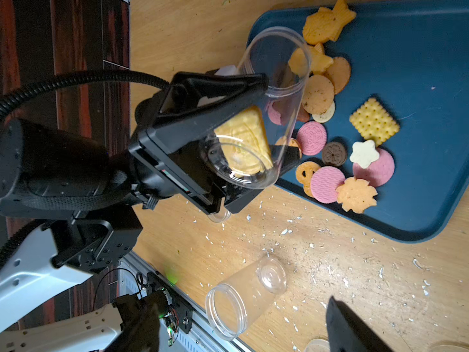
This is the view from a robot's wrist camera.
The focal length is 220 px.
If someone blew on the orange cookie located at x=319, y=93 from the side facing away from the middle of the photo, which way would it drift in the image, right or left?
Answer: Left
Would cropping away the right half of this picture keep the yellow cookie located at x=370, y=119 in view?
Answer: No
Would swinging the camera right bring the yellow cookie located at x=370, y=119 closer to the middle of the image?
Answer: Yes
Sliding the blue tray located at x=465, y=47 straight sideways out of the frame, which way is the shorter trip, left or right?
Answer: Right
